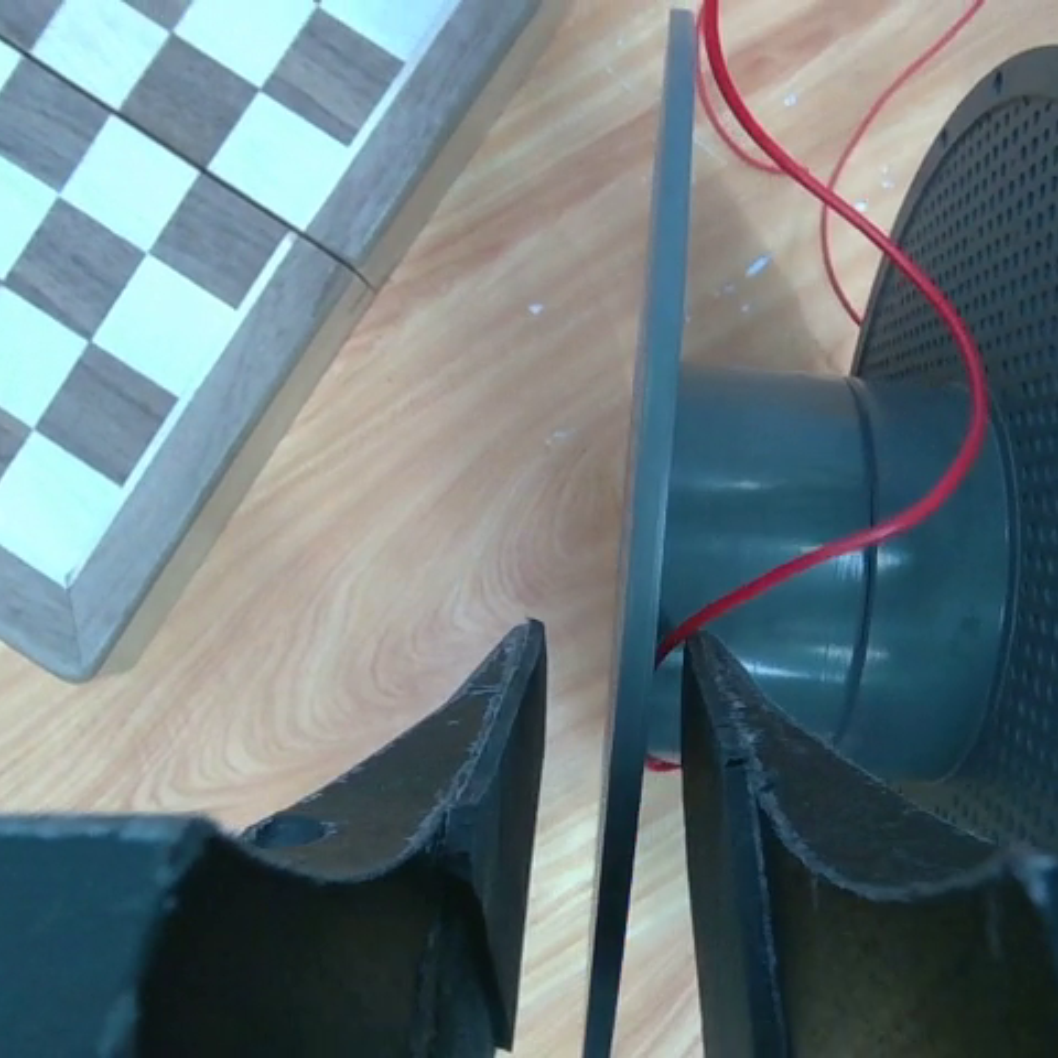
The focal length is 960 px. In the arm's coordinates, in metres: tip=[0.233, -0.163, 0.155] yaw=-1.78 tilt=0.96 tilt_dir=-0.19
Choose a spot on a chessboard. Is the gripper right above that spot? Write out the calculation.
Chessboard: at (49, 214)
Going straight down, the gripper lands at: (612, 649)
Error right in the picture ≈ -0.165 m
Error up in the picture ≈ 0.114 m
Picture right, in the arm's axes = (cos(yaw), sin(yaw)) = (cos(-1.78), sin(-1.78)) = (-0.208, -0.978)
Picture up, in the arm's axes = (-sin(yaw), cos(yaw)) = (0.978, -0.208)
Move = error right * picture right + error up * picture up = -0.165 * (-0.208, -0.978) + 0.114 * (0.978, -0.208) = (0.146, 0.138) m
Goal = tip + move = (0.233, -0.163) + (0.146, 0.138) = (0.379, -0.025) m
Distance to move = sqrt(0.146^2 + 0.138^2) = 0.201 m
Lined up (within 0.02 m)? 0.201 >= 0.02, so no
